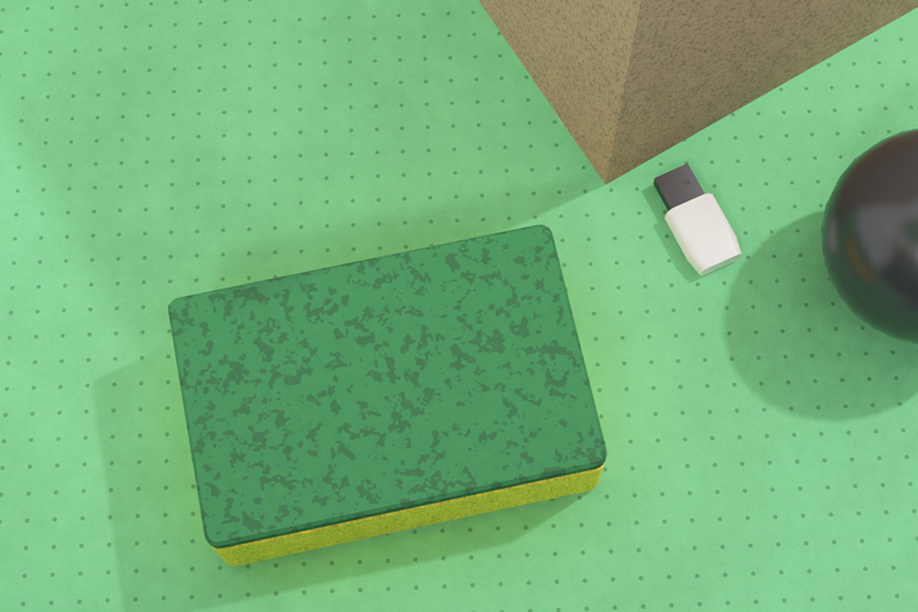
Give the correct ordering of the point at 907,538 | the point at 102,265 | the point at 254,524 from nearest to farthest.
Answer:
the point at 254,524 → the point at 907,538 → the point at 102,265

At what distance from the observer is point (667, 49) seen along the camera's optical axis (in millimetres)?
435

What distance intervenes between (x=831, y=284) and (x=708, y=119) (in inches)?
2.57

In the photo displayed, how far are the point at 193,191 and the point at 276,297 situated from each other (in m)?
0.07

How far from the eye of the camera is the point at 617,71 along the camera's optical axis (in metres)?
0.44

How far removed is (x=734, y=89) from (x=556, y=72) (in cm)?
5.6

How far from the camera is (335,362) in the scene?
451 mm

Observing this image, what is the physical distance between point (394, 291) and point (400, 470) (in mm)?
53

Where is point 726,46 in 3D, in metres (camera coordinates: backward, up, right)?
(-0.458, 0.075, 0.077)

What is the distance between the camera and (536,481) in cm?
44.7

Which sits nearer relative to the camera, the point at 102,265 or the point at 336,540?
the point at 336,540

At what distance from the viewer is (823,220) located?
0.47 metres

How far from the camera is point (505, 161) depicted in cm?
50.9

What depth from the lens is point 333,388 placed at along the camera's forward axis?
17.66 inches

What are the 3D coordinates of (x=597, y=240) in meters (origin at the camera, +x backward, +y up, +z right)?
(-0.500, 0.021, 0.044)

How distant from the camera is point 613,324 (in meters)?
0.49
